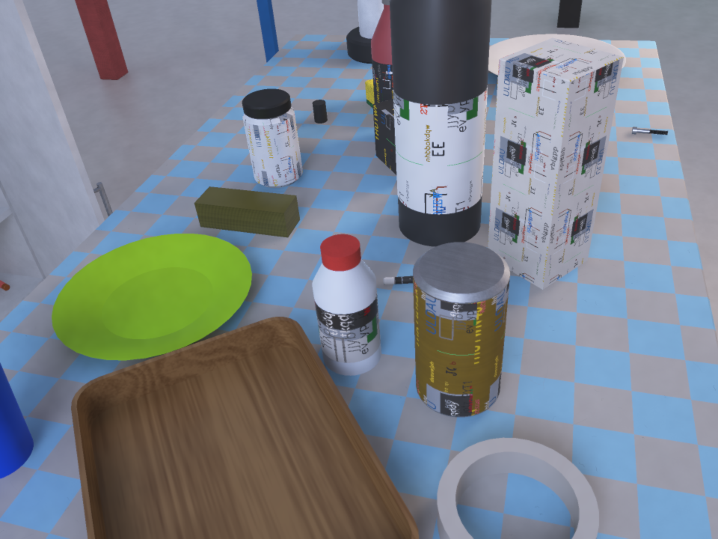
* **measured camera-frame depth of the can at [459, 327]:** 0.43 m
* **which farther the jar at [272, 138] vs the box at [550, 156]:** the jar
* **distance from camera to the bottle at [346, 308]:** 0.49 m
